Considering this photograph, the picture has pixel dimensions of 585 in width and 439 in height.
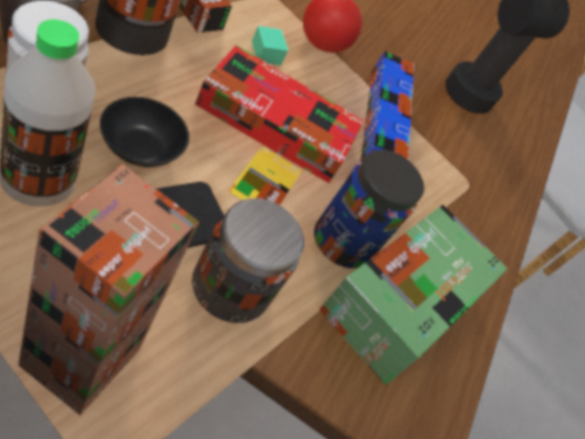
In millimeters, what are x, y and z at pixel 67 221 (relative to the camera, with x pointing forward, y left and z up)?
(374, 129, -1)

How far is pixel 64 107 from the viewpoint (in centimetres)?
50.3

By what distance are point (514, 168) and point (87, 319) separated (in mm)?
676

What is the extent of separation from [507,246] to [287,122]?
31.4cm

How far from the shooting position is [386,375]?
2.013 feet

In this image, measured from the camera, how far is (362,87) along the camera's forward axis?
0.879m

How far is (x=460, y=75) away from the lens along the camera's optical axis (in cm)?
92.5

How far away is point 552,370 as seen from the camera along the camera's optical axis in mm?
1918

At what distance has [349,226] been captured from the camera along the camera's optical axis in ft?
2.081

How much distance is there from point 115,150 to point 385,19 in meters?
0.552

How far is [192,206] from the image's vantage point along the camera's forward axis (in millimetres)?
647

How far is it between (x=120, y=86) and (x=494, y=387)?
144.5 centimetres

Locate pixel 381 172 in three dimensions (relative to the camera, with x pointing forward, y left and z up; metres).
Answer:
(0.610, -0.083, 0.044)

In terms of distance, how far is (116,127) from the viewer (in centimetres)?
66.8

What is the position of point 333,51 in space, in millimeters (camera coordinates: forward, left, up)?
(871, -55, 227)

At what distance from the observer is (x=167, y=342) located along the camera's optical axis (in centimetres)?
56.4

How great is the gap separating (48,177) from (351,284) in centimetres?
28.2
